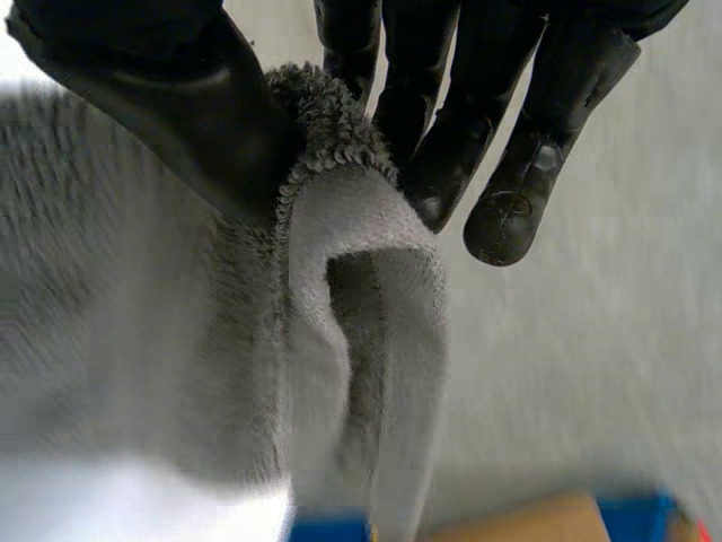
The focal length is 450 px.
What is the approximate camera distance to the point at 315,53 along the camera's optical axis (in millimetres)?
538

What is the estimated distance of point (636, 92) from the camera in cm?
41.9

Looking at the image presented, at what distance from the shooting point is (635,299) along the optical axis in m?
0.461

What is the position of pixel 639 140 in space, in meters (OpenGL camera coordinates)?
(0.274, 0.123, -0.428)

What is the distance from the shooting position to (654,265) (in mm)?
450

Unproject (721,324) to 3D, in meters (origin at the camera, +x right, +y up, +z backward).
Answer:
(0.377, -0.059, -0.455)

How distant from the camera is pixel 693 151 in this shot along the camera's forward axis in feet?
1.394

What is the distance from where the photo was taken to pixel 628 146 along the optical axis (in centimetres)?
43.1

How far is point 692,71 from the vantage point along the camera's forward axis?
410mm

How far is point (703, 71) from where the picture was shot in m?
0.409

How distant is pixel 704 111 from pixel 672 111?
2.8cm

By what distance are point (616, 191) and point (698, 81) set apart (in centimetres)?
11.8

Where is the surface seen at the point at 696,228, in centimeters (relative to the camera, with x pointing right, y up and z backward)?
(33.8, 3.8, -43.8)

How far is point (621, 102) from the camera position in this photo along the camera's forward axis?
0.423m
